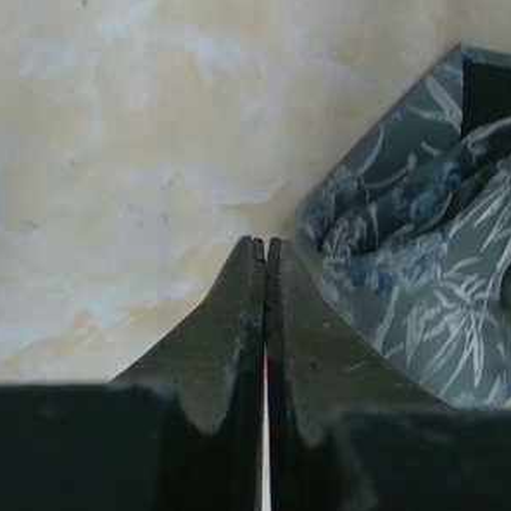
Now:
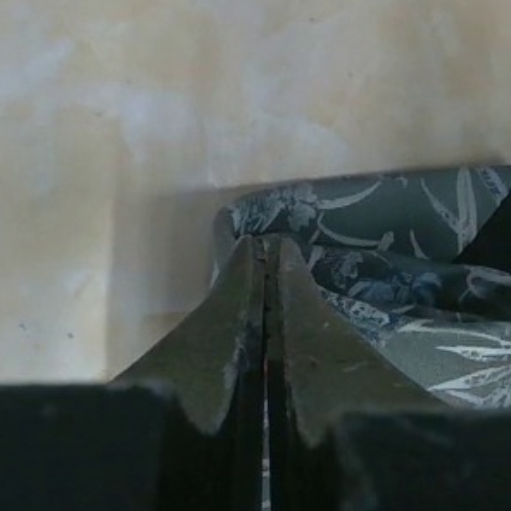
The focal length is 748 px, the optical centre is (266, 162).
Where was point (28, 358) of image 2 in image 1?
[135, 232]
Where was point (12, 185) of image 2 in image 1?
[120, 98]
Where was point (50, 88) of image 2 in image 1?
[145, 29]
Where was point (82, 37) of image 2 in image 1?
out of view
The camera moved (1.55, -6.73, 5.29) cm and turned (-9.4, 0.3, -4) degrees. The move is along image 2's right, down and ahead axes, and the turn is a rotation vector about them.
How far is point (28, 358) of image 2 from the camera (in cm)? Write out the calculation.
Match in image 1: (135, 232)
Lens distortion: small
Corrected for the turn = (135, 232) rotated by (9.4, -0.3, 4) degrees = (131, 100)
Shift in y = 100 - 358 = -258 px
Pixels from centre = 100 - 162 = -62 px
Depth = (focal length * move down - pixels from centre * move ahead) / shift = (748 * (-6.73) - (-62) * 5.29) / (-258) = (-5034.04 - (-327.98)) / (-258) = -4706.06 / (-258) = 18.2 cm
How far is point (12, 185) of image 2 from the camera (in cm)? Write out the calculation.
Match in image 1: (120, 98)
Lens distortion: small
Corrected for the turn = (120, 98) rotated by (9.4, -0.3, 4) degrees = (121, -39)
Shift in y = -39 - 185 = -224 px
Pixels from centre = -39 - 162 = -201 px
Depth = (focal length * move down - pixels from centre * move ahead) / shift = (748 * (-6.73) - (-201) * 5.29) / (-224) = (-5034.04 - (-1063.29)) / (-224) = -3970.75 / (-224) = 17.7 cm
